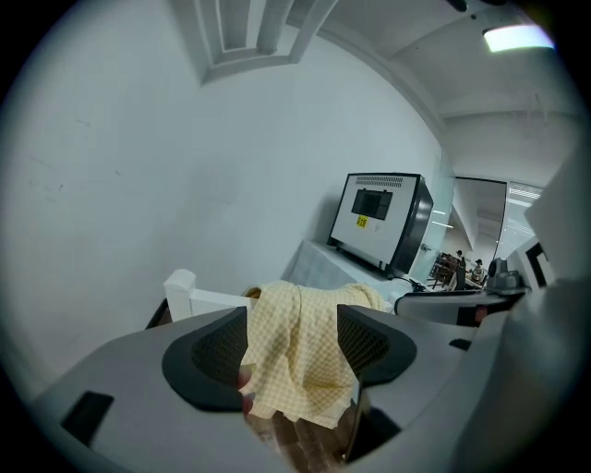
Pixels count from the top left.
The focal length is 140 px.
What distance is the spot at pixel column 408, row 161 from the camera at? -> Around 41.8 in.
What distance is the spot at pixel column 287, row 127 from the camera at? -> Around 28.6 in.
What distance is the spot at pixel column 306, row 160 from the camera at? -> Around 32.3 in.
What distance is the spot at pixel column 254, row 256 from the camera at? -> Around 35.4 in.
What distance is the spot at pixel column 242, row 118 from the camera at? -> Around 25.4 in.
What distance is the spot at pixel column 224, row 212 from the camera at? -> Around 30.5 in.
